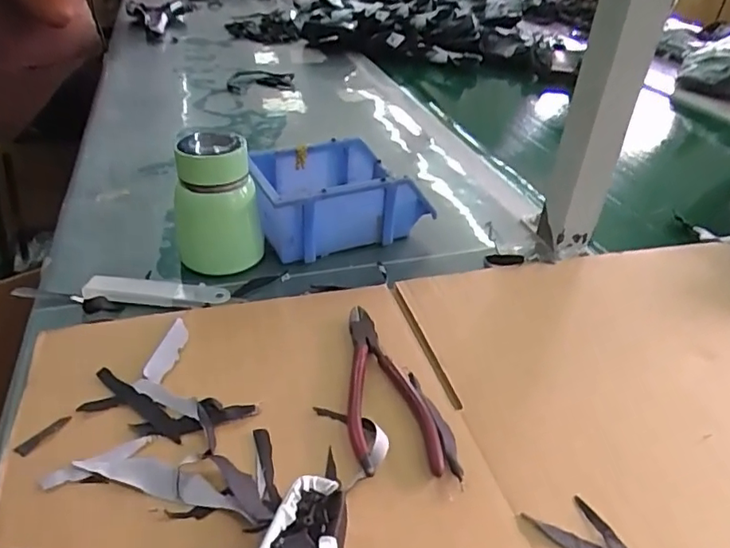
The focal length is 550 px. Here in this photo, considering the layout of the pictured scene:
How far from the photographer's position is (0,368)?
0.87m

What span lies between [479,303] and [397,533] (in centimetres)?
23.1

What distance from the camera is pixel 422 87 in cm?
119.0

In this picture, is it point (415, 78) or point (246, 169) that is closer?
point (246, 169)

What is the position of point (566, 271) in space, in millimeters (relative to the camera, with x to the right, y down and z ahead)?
(191, -3, 532)

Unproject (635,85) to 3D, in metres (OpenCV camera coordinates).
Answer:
(0.247, -0.172, 0.515)

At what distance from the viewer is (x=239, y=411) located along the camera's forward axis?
37.7 cm

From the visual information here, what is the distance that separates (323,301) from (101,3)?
143.8 centimetres

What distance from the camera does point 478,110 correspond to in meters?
1.28

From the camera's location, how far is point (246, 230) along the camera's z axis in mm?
525

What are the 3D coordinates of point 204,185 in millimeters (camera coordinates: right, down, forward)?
(-142, -78, 485)

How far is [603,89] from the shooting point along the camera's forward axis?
0.49 m

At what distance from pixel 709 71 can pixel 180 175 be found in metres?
1.05

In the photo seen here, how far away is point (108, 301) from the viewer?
478 mm

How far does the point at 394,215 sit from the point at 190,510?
1.141 ft

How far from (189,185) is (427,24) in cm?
87.6

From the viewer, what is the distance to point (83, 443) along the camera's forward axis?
35.4 cm

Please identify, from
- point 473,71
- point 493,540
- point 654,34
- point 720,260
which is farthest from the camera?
point 473,71

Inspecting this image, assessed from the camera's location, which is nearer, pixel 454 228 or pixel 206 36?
pixel 454 228

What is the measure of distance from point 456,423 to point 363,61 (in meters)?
0.95

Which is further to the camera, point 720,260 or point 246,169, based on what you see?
point 720,260

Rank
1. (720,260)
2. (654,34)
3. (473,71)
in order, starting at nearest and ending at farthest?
(654,34), (720,260), (473,71)

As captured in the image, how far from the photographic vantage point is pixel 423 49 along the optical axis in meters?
1.20
